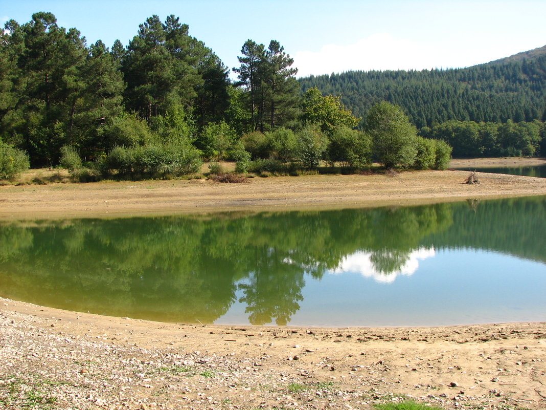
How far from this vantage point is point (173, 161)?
122 ft

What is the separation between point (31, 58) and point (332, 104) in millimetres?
34064

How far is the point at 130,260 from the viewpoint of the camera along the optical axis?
16672 millimetres

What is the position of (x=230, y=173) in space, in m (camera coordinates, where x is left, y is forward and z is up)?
(3.73, 38.06, 2.77)

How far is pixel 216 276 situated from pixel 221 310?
11.0 feet

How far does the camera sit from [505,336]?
8188mm

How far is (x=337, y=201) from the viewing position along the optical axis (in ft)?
110

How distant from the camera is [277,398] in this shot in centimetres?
541

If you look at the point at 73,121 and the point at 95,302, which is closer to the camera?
the point at 95,302

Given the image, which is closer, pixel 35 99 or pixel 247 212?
pixel 247 212

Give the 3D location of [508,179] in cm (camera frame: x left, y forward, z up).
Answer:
(-2356, 4353, 250)

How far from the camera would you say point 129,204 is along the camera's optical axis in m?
30.4

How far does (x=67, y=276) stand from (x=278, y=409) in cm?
1131

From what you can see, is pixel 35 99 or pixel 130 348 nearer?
pixel 130 348

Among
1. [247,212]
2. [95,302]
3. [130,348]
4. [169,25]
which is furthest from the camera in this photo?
[169,25]

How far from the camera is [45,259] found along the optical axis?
1675 cm

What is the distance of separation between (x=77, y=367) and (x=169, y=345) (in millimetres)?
1674

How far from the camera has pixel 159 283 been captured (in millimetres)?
13336

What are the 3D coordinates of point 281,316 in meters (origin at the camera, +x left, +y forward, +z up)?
(-0.20, 10.16, -2.59)

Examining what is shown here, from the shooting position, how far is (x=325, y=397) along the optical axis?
5422mm

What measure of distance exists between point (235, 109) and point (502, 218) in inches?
1418

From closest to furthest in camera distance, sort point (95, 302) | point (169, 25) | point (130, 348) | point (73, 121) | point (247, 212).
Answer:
1. point (130, 348)
2. point (95, 302)
3. point (247, 212)
4. point (73, 121)
5. point (169, 25)

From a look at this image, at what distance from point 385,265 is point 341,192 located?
20.9 m
